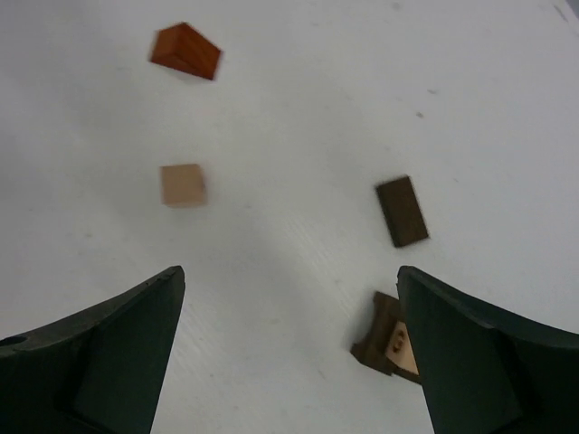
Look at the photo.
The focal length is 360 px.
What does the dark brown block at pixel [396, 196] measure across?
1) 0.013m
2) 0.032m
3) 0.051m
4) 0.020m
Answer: 2
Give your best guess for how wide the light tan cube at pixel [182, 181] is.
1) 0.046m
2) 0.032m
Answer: 2
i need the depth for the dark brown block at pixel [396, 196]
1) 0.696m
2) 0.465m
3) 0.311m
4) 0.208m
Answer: 3
